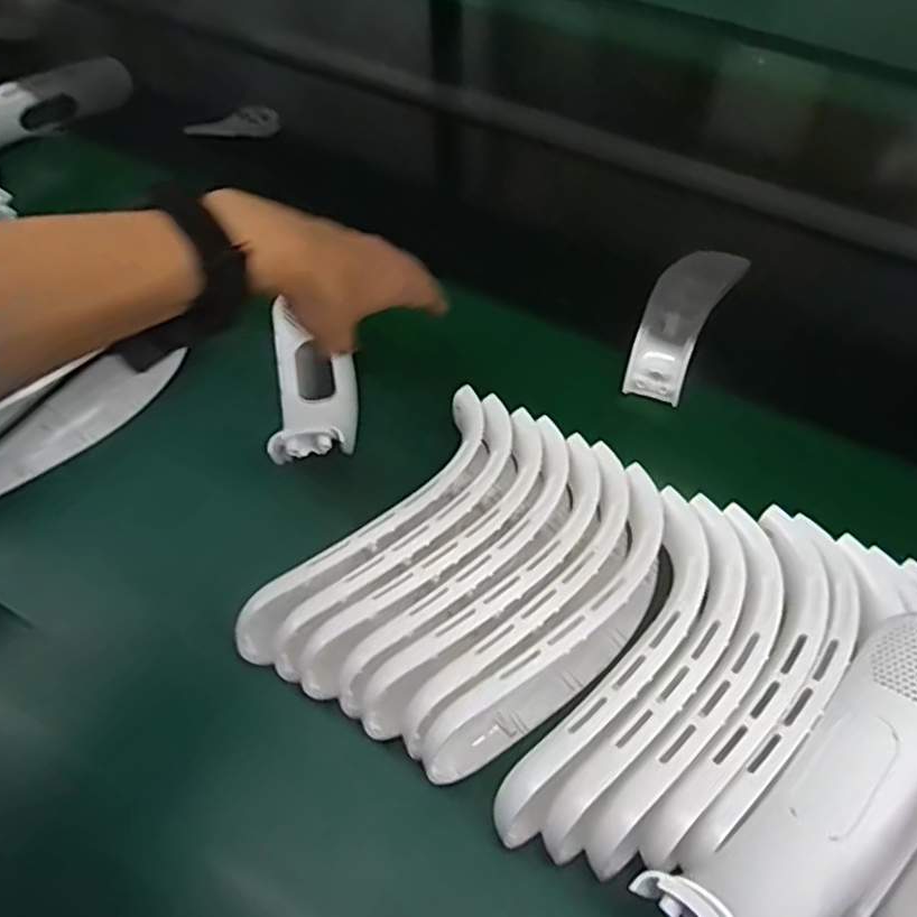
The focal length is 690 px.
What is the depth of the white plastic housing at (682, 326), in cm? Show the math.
Opposite edges: (715, 251), (639, 396)
True span: about 13.1 cm
Span in the image = sqrt((715 - 639)^2 + (396 - 251)^2) = 164 px
Depth = focal length * true span / span in the image = 690 * 13.1 / 164 = 55.1 cm
